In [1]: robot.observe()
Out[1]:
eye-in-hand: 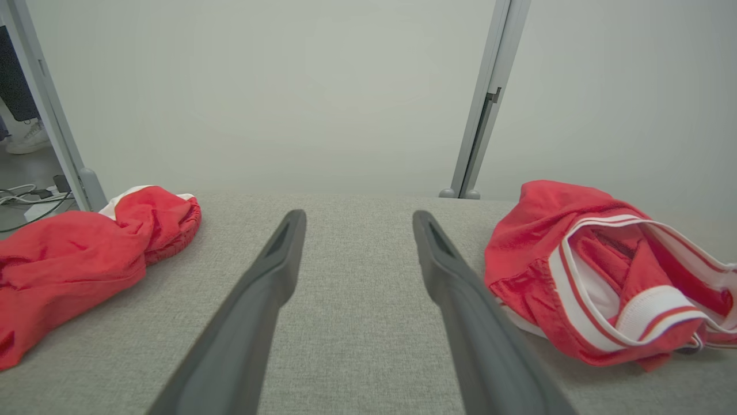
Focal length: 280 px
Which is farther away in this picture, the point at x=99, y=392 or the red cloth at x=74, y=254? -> red cloth at x=74, y=254
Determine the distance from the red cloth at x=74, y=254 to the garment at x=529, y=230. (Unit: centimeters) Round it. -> 37
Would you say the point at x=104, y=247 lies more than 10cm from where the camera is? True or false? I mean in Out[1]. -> True
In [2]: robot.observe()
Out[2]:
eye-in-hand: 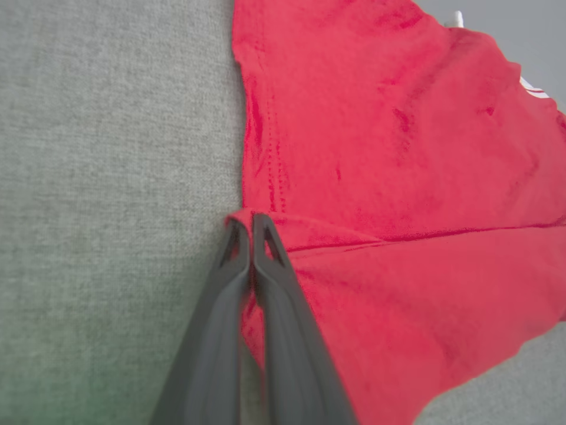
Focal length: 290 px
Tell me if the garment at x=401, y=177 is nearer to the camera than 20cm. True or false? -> True
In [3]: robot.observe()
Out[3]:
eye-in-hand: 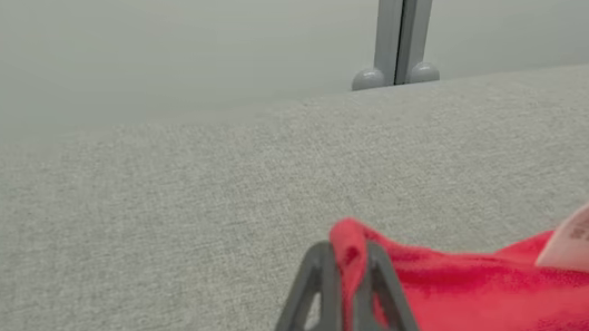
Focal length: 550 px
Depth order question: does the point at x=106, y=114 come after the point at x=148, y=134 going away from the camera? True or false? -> True
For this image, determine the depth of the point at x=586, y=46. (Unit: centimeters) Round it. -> 68
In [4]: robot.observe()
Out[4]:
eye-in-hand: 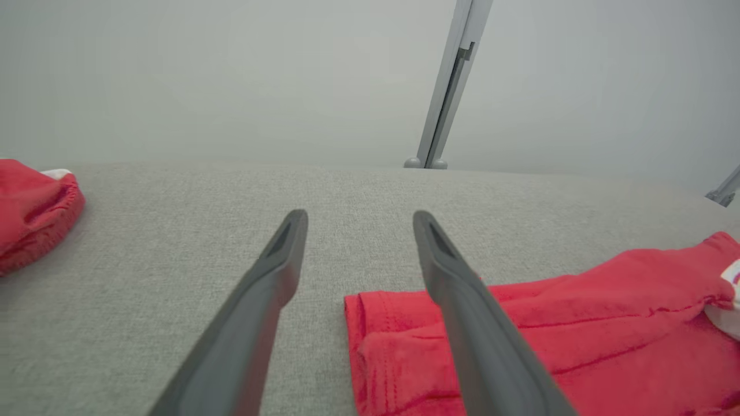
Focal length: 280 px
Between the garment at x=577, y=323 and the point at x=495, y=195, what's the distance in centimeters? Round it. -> 18
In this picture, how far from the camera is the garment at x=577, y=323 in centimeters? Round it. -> 17
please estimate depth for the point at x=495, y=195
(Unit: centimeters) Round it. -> 33
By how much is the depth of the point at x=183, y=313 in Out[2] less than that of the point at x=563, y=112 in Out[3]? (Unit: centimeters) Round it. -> 20
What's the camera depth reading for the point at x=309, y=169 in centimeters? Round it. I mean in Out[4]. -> 35
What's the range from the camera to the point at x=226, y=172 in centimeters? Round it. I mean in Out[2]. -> 11
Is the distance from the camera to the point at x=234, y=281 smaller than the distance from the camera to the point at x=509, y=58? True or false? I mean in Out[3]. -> True
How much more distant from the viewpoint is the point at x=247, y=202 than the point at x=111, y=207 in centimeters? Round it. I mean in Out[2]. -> 2
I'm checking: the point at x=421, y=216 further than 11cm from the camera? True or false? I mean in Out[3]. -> True
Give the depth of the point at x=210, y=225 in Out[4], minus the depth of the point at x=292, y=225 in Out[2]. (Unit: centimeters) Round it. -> 12
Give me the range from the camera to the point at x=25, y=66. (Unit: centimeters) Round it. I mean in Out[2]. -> 8
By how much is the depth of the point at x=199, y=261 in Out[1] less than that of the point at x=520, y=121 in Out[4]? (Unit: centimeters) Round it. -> 38
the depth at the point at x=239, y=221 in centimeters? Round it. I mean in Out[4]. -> 24
